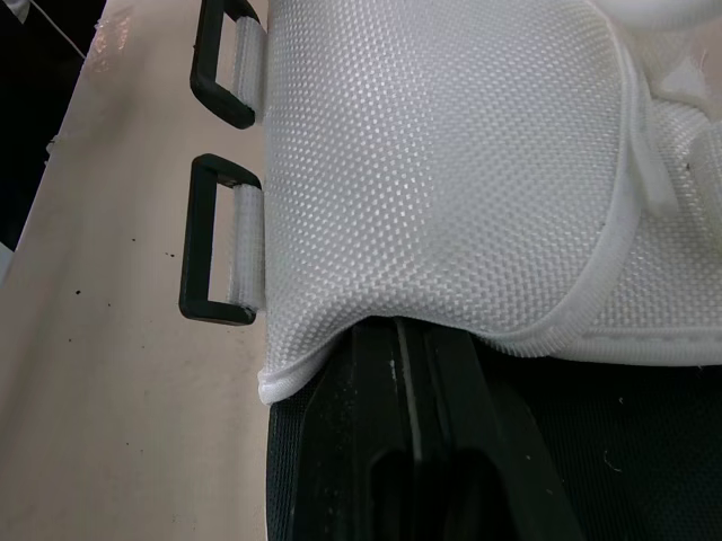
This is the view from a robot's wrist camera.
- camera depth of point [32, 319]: 154 mm
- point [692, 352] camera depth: 73 mm
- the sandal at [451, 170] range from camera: 72 mm
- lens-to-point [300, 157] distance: 85 mm
